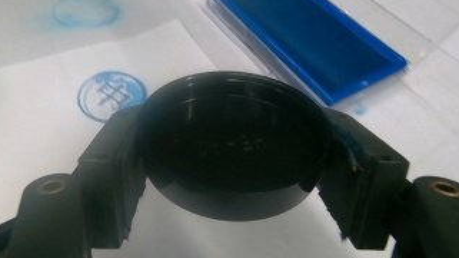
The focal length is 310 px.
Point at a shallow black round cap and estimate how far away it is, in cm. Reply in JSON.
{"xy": [233, 131], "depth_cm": 10.5}
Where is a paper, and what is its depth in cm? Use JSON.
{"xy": [33, 108], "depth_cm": 17.6}
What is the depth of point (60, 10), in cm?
22.9
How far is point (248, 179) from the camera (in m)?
0.087
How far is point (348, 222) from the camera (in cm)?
7.9
